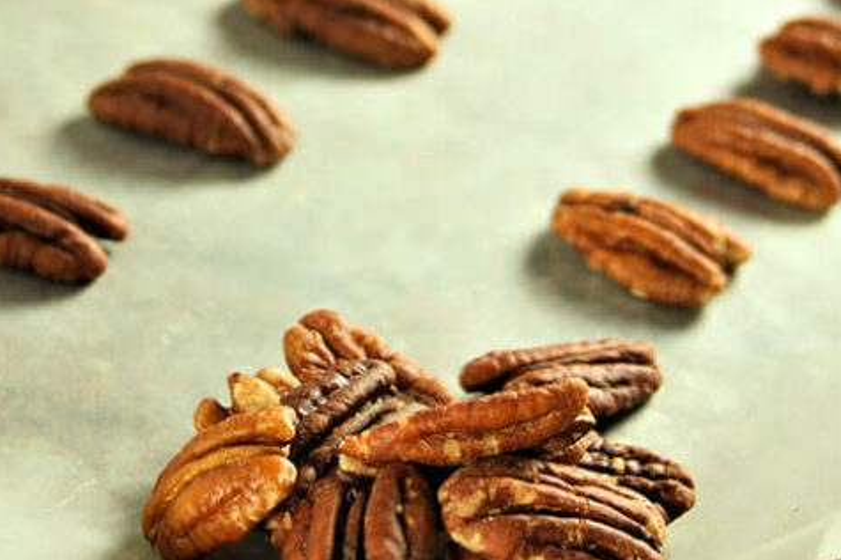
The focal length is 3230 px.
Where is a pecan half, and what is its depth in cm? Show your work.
Pixel: (471, 426)
Endpoints: (340, 458), (585, 401)
Apparent span = sqrt((585 - 340)**2 + (458 - 401)**2) = 252 px
Physical span ~ 3.3 cm
Distance = focal length * physical span / apparent span = 3230 * 3.3 / 252 = 42.3 cm
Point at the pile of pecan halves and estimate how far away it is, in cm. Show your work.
Pixel: (425, 498)
Endpoints: (149, 504), (693, 493)
Apparent span = sqrt((693 - 149)**2 + (504 - 493)**2) = 544 px
Physical span ~ 7.2 cm
Distance = focal length * physical span / apparent span = 3230 * 7.2 / 544 = 42.8 cm
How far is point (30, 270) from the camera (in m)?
0.484
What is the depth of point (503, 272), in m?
0.491
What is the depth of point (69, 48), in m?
0.539
